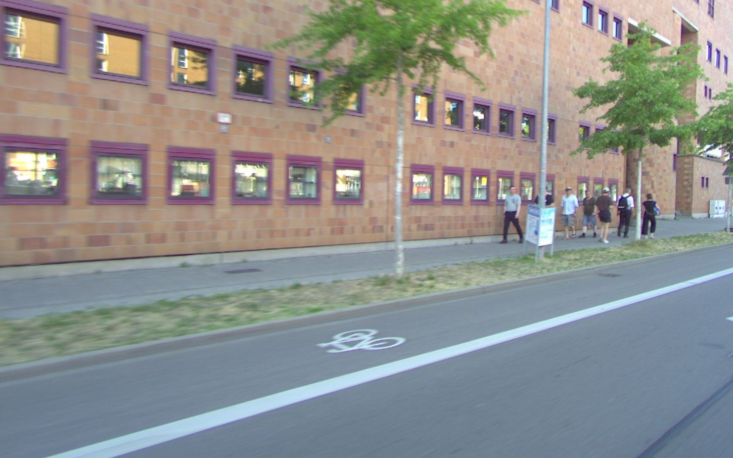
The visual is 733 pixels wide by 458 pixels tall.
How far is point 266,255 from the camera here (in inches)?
402

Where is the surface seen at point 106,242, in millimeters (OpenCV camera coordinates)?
(-4364, 206, 8400)

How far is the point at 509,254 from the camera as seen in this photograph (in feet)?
38.2

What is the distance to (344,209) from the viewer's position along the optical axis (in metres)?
11.3

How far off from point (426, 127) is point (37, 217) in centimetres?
868

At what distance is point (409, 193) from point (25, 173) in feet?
26.2

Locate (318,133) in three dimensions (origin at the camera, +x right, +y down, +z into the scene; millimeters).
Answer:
(-1050, -2024, 10743)

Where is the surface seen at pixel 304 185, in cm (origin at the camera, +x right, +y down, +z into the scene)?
(-140, -97, 1117)

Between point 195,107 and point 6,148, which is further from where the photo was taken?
point 195,107

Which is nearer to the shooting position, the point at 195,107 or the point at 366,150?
the point at 195,107

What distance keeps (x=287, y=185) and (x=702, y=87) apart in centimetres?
3637

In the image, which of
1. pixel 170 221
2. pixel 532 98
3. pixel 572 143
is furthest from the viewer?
pixel 572 143

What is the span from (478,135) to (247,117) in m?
7.10

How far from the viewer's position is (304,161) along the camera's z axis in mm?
10597

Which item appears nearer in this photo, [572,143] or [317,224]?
[317,224]

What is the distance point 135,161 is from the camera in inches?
347

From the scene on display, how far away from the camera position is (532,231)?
1183 cm

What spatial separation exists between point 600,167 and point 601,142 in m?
2.88

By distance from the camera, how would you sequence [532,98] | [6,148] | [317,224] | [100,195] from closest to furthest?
[6,148] < [100,195] < [317,224] < [532,98]

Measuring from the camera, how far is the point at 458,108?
13.7 meters

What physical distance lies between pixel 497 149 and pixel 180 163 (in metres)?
9.30

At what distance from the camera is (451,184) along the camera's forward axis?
45.6 feet

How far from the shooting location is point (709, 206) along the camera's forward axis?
121 feet
